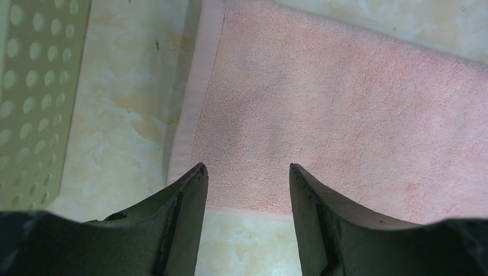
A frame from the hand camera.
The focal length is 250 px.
the pink towel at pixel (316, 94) lateral offset from the jaws = right 6 cm
gripper advance to level with the pink towel = 8 cm
